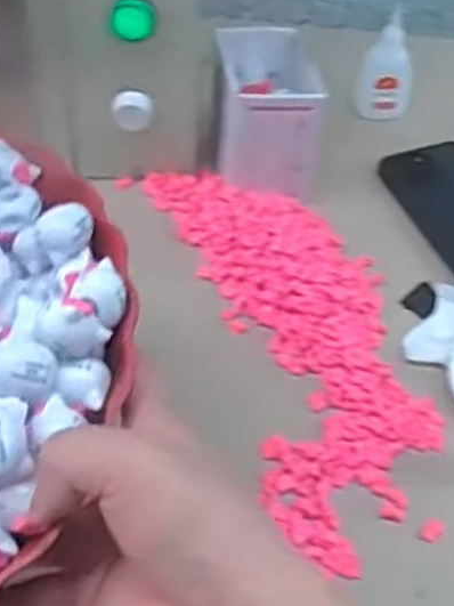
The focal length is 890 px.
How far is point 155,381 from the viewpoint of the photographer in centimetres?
36.6

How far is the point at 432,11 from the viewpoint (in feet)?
2.803

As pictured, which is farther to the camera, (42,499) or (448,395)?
(448,395)

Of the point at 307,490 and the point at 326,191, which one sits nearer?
the point at 307,490

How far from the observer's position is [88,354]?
37.0 centimetres

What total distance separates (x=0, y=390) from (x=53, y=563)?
6.3 centimetres

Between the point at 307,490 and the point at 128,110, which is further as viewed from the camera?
the point at 128,110

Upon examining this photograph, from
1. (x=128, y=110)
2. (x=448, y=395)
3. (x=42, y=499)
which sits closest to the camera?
(x=42, y=499)

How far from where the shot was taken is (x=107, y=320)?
1.215 ft

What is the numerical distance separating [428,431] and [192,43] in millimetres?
293

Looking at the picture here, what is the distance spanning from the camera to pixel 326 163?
2.167 ft

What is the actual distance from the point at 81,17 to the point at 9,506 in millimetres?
336

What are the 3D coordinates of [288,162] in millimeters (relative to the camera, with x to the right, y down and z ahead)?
(43, -99, 620)

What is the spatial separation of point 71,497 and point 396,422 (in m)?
0.249

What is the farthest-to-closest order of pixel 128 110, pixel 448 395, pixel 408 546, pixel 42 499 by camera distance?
pixel 128 110
pixel 448 395
pixel 408 546
pixel 42 499

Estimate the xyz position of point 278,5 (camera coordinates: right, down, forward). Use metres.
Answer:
(0.049, -0.290, 0.837)

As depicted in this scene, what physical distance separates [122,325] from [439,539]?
219mm

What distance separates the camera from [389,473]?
0.503m

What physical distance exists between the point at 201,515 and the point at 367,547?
0.677 ft

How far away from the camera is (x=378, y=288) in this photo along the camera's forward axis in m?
0.593

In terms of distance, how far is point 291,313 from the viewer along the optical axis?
1.867ft

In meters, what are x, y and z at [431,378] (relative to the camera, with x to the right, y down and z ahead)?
(0.126, 0.046, 0.550)

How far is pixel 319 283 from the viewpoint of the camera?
579 mm
